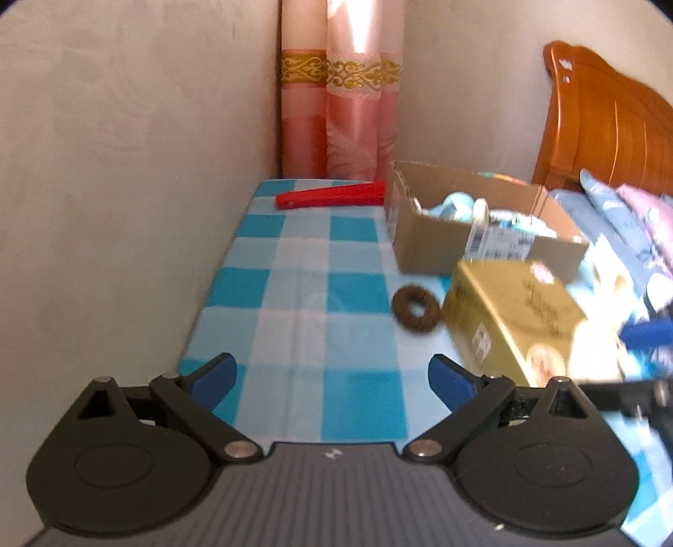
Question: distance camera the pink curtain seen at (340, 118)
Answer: 48.7 cm

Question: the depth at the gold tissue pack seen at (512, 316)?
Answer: 17.6 cm

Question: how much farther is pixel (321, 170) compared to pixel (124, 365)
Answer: 46.1 cm

